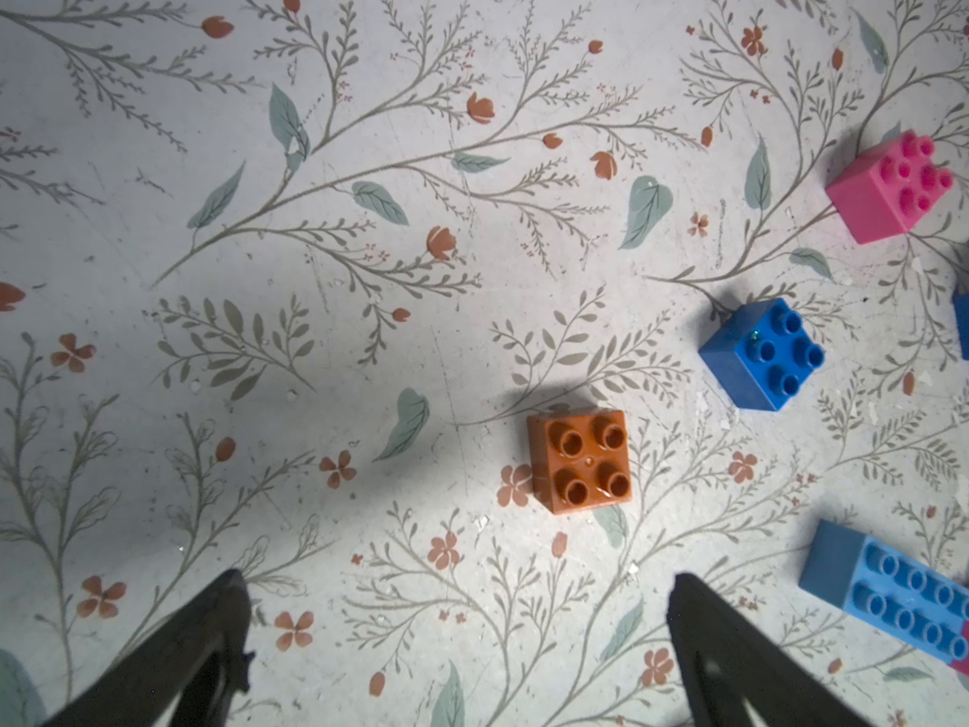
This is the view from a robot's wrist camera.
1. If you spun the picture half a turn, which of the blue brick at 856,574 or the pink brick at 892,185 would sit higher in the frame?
The blue brick
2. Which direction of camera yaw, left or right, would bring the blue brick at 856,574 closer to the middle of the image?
Right
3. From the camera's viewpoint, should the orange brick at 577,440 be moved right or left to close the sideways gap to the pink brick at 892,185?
Right
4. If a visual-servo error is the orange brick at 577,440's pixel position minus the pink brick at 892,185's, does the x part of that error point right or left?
Left
